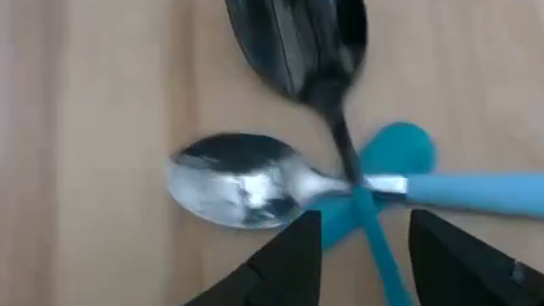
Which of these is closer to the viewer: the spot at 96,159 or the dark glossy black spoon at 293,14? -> dark glossy black spoon at 293,14
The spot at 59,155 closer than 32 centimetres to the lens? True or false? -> true
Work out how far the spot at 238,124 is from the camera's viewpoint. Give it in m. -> 0.138
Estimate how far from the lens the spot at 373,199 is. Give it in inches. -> 4.8
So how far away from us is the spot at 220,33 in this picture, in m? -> 0.147
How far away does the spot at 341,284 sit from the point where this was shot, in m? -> 0.120
